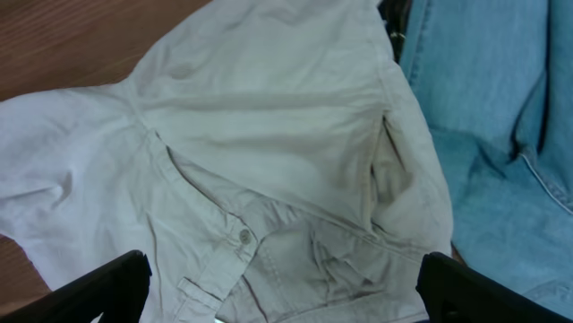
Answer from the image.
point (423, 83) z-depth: 33 cm
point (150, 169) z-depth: 36 cm
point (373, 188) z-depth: 34 cm
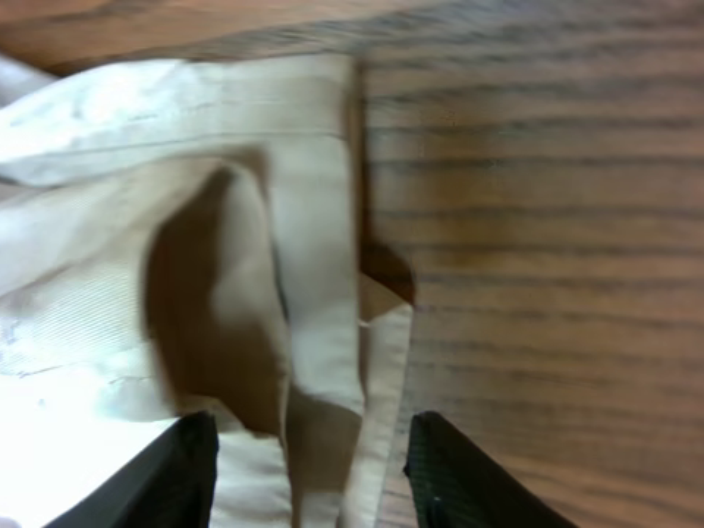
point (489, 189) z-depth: 12 cm
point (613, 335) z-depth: 13 cm
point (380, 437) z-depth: 14 cm
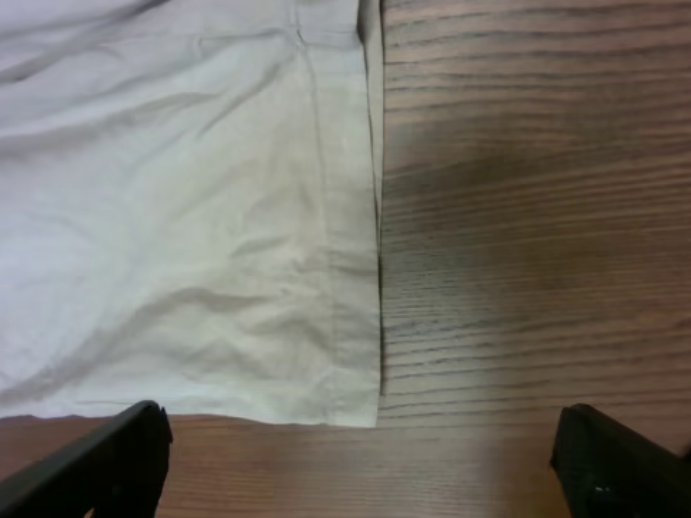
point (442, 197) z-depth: 24 cm
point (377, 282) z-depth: 27 cm
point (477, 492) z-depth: 31 cm
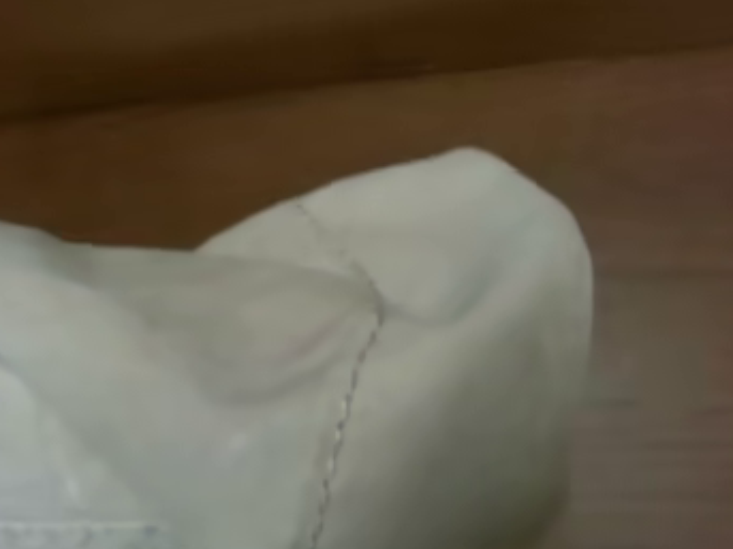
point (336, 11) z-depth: 51 cm
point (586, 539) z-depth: 43 cm
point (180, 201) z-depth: 58 cm
